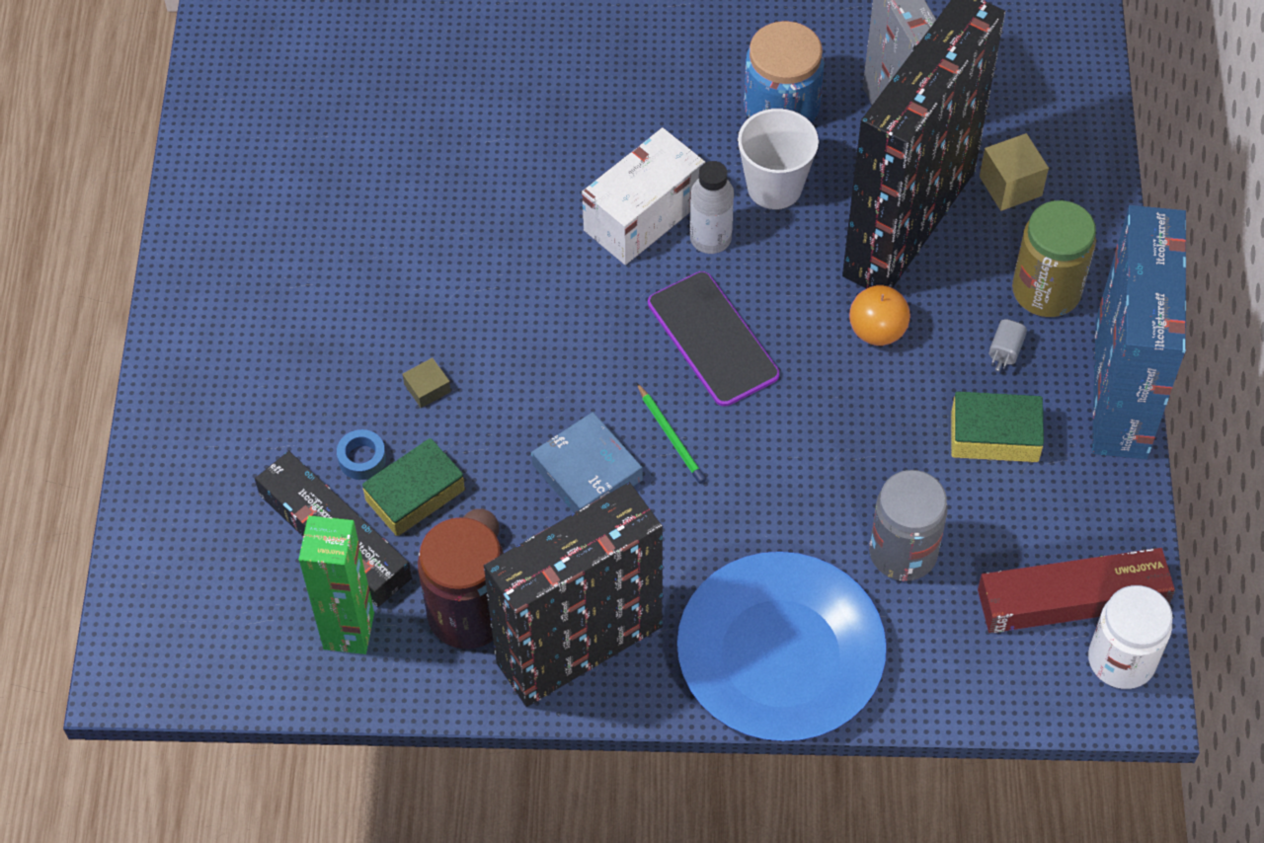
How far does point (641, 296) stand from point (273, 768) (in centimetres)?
94.1

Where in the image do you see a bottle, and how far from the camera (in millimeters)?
(711, 209), 2545 millimeters

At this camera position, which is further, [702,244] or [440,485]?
[702,244]

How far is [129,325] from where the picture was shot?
2573 millimetres

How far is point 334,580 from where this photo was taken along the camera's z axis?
2237mm

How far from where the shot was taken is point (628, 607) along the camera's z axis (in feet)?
7.54

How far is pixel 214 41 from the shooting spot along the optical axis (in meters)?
2.77

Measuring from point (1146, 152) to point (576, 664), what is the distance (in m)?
1.50

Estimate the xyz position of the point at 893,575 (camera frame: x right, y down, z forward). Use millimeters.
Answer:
(261, 154, 2399)

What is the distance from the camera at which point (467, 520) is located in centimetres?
229.7

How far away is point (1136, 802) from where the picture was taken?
3110 millimetres

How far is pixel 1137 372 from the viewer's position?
2.34 metres

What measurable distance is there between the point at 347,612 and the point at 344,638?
60 millimetres

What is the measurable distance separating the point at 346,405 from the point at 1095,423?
780 millimetres

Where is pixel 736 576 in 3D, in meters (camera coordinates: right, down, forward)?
(0.104, 0.155, 2.392)

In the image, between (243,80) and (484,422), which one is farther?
(243,80)

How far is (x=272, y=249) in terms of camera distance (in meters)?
2.62

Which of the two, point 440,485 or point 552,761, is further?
point 552,761
